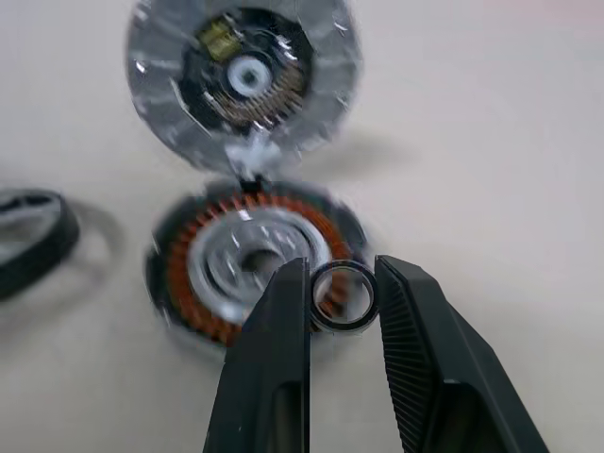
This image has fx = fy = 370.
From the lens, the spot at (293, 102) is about sixteen centimetres away.
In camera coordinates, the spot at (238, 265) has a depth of sixteen centimetres.
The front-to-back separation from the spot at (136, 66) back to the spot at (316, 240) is three centimetres.
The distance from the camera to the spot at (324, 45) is fifteen centimetres.
